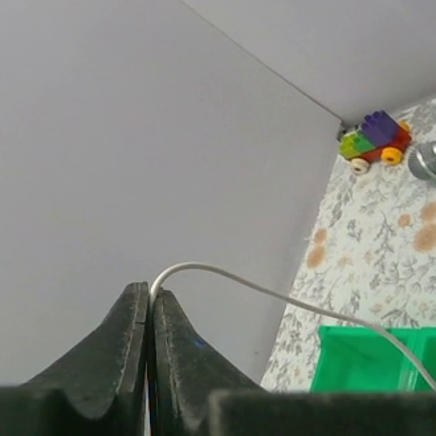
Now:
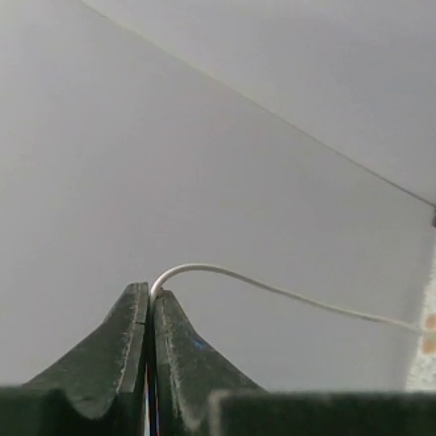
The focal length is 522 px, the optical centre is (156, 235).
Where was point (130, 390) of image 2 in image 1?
on the gripper
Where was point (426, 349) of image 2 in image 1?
[310, 263]
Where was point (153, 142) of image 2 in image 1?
[31, 14]
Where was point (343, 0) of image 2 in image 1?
out of view
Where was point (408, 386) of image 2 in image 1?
[289, 300]
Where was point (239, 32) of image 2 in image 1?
out of view
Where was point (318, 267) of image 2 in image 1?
[210, 172]
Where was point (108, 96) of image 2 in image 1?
out of view
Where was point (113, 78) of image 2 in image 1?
out of view
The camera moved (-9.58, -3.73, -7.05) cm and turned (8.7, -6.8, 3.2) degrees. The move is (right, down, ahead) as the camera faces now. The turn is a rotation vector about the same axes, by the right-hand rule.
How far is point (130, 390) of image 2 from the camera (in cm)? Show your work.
Same point in image 1: it moves with the camera, so can't triangulate
Estimated depth ~ 7.7 cm
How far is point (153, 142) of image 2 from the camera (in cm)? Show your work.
Same point in image 1: (31, 14)
Lens distortion: small
With the camera's turn undone = (31, 14) rotated by (-8.7, 6.8, -3.2) degrees = (90, 111)
Disparity in x = 90 - 153 = -63 px
Pixels from centre = 90 - 156 = -66 px
Depth = (focal length * move right - pixels from centre * move ahead) / disparity = (522 * (-9.58) - (-66) * (-7.05)) / (-63) = (-5000.76 - 465.3) / (-63) = -5466.06 / (-63) = 86.8 cm
